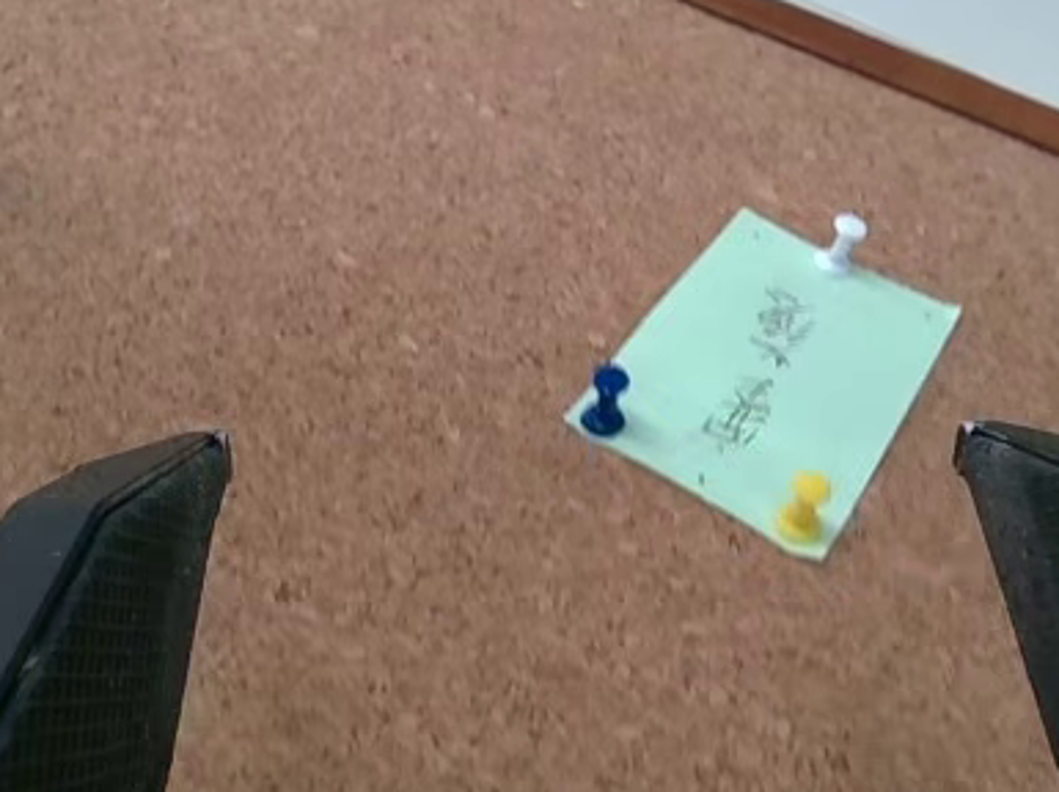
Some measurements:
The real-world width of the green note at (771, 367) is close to five centimetres.
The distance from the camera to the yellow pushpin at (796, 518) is eighteen centimetres.
